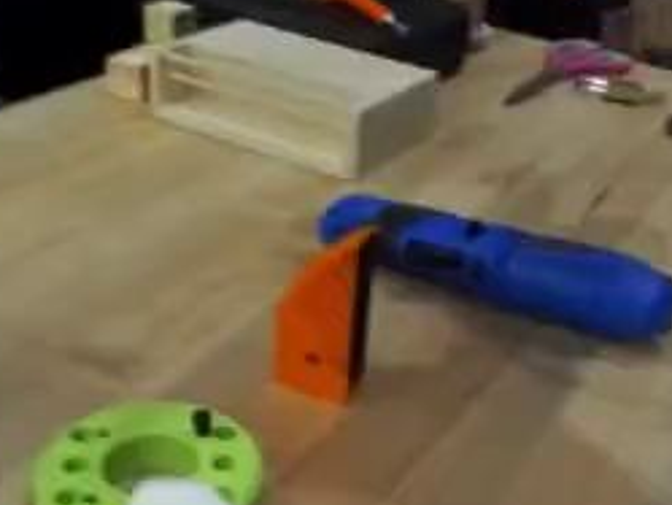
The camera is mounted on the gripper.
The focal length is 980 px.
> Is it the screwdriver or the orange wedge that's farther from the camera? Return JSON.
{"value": "screwdriver"}
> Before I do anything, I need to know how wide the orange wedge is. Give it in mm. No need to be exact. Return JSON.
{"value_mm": 43}
